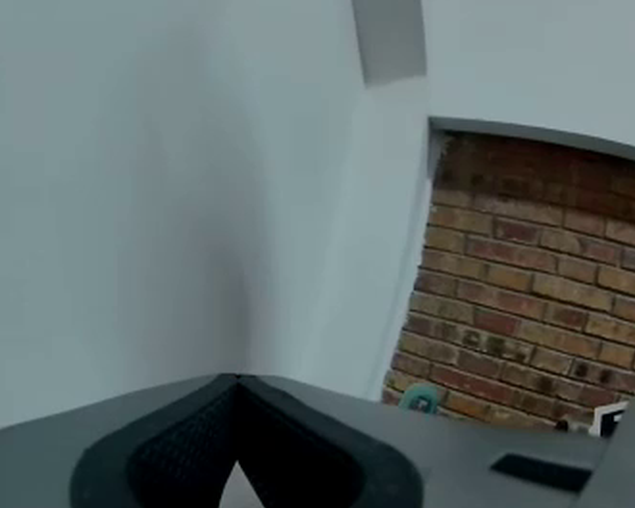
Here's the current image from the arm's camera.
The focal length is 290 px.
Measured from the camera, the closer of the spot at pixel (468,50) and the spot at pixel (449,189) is the spot at pixel (468,50).
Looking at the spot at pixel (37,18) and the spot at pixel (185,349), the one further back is the spot at pixel (185,349).
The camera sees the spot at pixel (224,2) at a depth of 23 centimeters.
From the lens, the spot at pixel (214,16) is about 22 centimeters away.
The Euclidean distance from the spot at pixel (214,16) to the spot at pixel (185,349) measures 36 centimeters.
